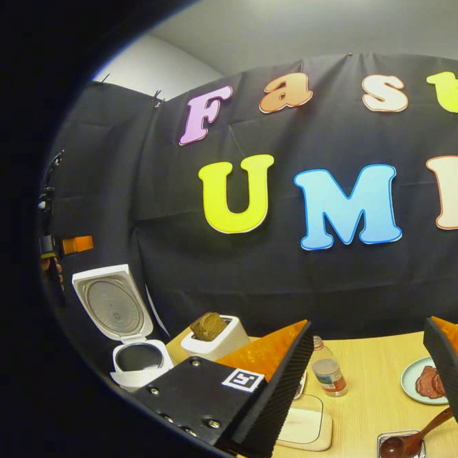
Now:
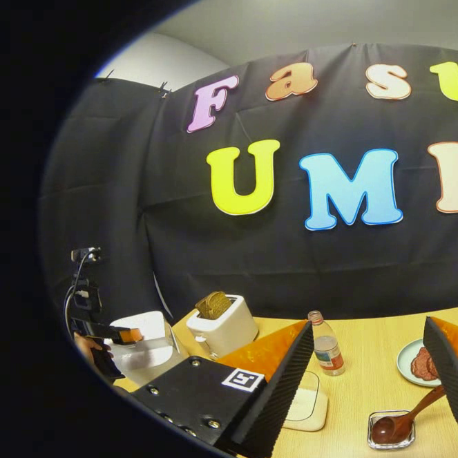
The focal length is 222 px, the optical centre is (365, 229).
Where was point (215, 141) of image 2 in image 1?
[207, 155]
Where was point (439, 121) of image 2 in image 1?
[437, 134]
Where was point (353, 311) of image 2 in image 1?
[352, 331]
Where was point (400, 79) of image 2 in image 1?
[397, 91]
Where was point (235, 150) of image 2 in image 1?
[228, 166]
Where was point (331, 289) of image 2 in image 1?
[330, 309]
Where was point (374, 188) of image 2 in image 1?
[372, 206]
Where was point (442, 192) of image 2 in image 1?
[441, 208]
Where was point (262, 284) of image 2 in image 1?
[258, 304]
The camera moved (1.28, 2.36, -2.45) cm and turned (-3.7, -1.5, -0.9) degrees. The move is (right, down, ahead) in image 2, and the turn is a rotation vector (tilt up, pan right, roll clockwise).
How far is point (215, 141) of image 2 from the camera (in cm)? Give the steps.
Same point in image 1: (207, 155)
Lens distortion: too large to triangulate
Depth ≈ 71.1 cm
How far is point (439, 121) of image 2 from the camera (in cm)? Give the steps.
Same point in image 1: (437, 134)
Lens distortion: too large to triangulate
Depth ≈ 75.6 cm
